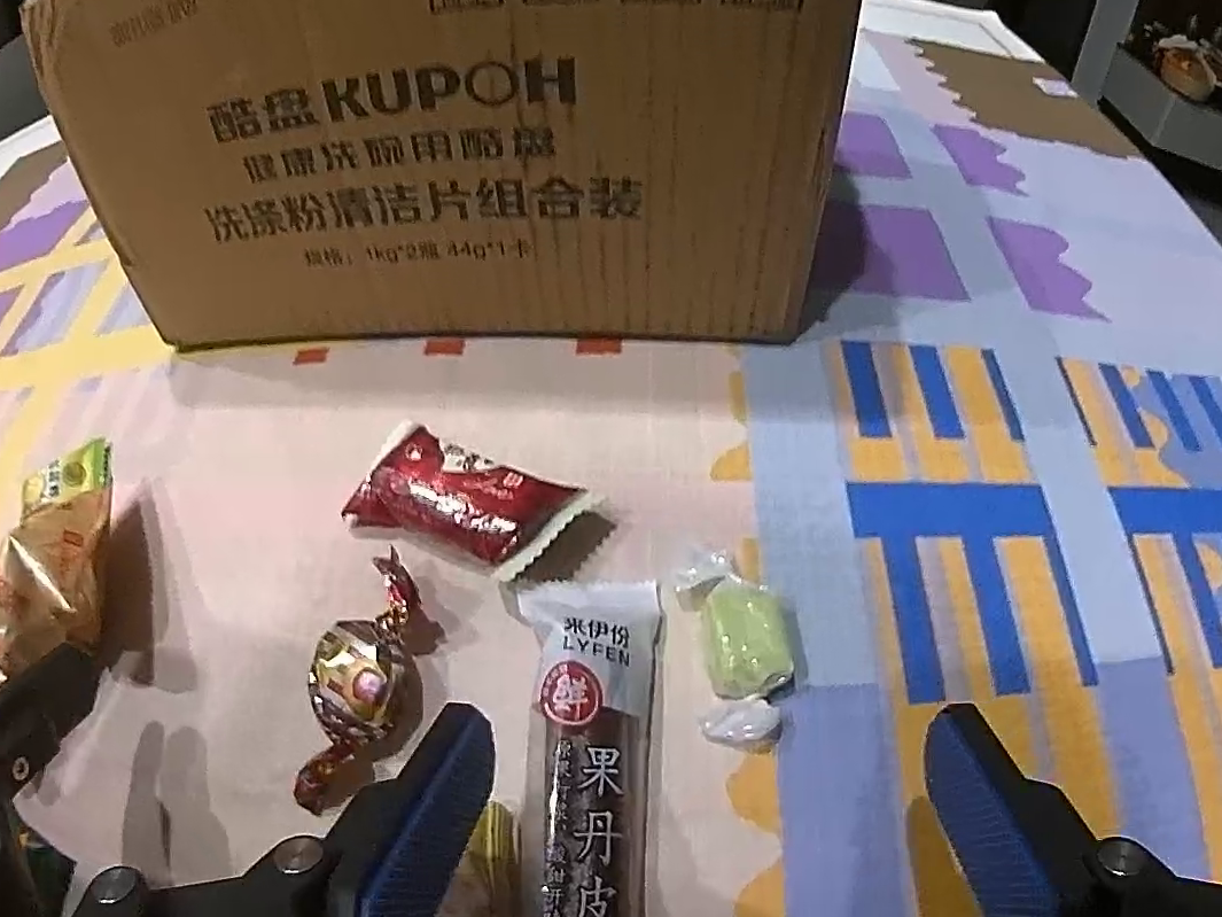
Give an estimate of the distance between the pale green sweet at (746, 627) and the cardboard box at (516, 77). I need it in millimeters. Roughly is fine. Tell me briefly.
Around 138 mm.
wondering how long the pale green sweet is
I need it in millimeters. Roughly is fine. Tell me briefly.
Probably 27 mm.
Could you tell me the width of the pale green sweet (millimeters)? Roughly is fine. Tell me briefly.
Maybe 19 mm.
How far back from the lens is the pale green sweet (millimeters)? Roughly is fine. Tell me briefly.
The camera is 158 mm from the pale green sweet.
